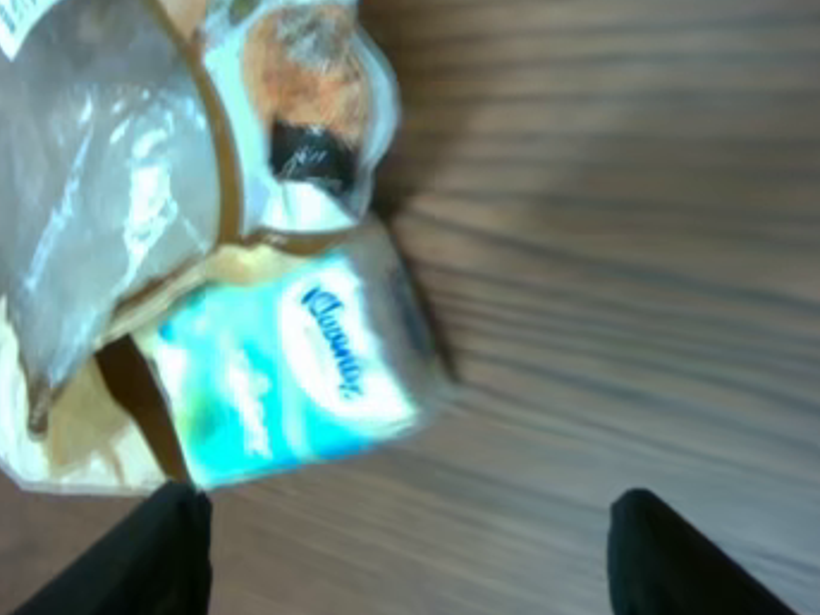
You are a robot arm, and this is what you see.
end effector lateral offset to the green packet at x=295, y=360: Left: 3.2 centimeters.
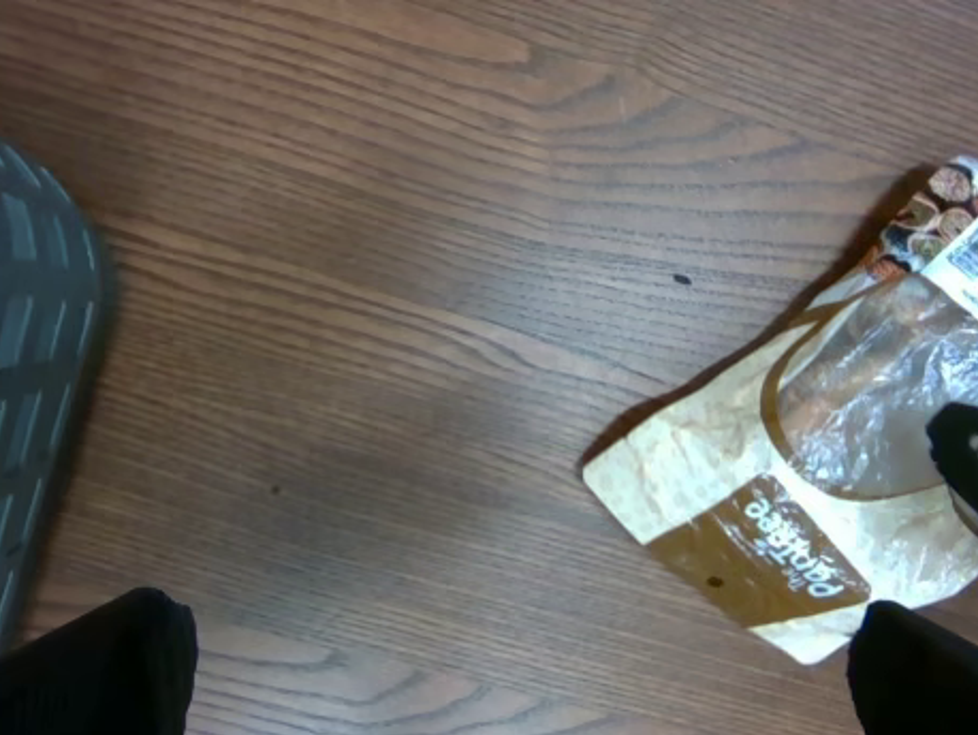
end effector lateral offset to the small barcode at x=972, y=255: Right: 19.0 centimeters.
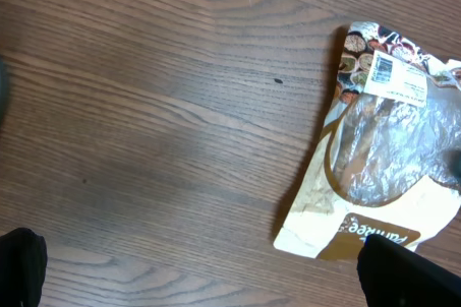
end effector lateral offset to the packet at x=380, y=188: Right: 15.3 centimeters.
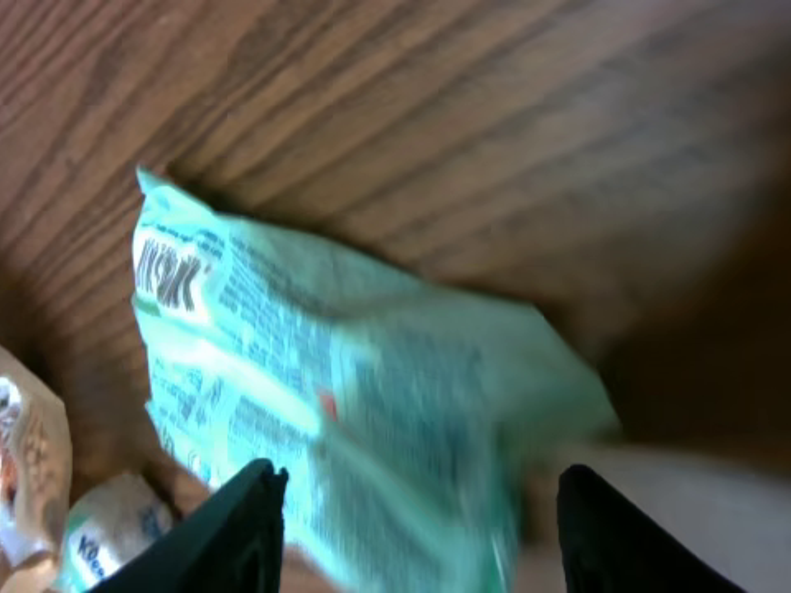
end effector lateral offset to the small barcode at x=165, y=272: Left: 6.8 centimeters.
